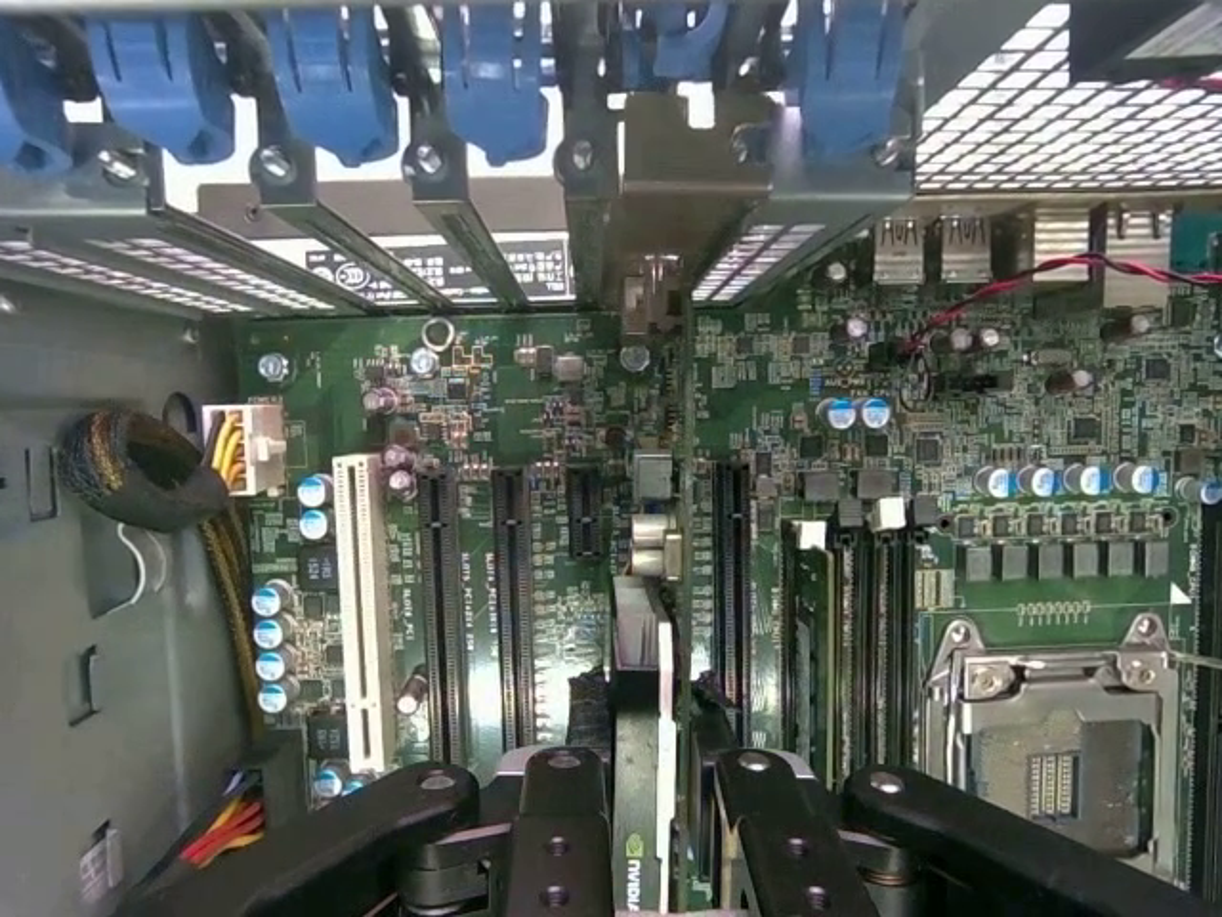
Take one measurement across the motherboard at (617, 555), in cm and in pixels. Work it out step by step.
Physical size ~ 27.4 cm
Edges: (253, 537), (1201, 586)
Apparent size = sqrt((1201 - 253)**2 + (586 - 537)**2) = 949 px
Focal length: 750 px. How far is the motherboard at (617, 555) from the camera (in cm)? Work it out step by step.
Distance = focal length * physical size / apparent size = 750 * 27.4 / 949 = 21.7 cm
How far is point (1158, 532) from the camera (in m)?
0.216
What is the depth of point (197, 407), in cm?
20.0
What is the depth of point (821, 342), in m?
0.210
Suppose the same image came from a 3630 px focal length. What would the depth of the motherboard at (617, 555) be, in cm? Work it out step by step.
Distance = focal length * physical size / apparent size = 3630 * 27.4 / 949 = 104.8 cm
